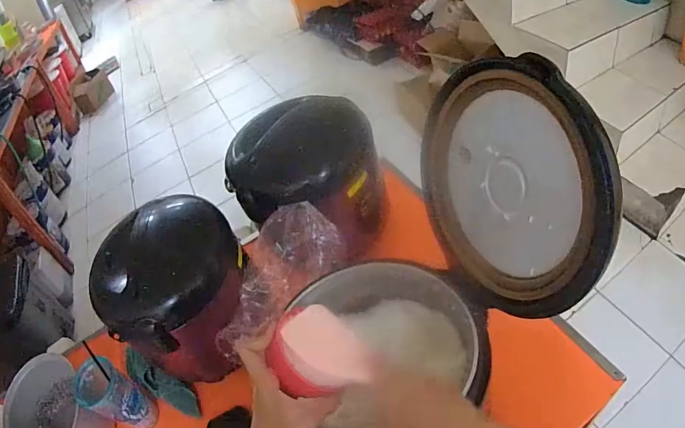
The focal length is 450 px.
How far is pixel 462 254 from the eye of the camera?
1.681 feet

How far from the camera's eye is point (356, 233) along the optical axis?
738 mm

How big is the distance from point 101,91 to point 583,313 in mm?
4476

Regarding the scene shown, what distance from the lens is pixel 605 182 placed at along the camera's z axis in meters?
0.310

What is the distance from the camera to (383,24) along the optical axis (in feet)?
9.996

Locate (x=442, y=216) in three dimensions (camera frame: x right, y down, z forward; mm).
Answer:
(119, 3, 533)

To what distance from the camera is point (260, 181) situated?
2.339 feet

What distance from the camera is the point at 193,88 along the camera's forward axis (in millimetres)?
3612

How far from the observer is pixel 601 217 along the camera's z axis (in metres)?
0.323

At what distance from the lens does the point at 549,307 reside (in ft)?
1.318

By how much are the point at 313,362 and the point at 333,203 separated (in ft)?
1.211

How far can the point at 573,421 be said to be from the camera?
58.0 cm

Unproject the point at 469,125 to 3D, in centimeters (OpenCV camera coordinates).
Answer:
(13.6, -9.6, 46.9)

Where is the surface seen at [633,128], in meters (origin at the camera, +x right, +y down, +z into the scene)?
(1.196, -0.356, 1.568)

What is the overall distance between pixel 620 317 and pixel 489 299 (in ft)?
4.354
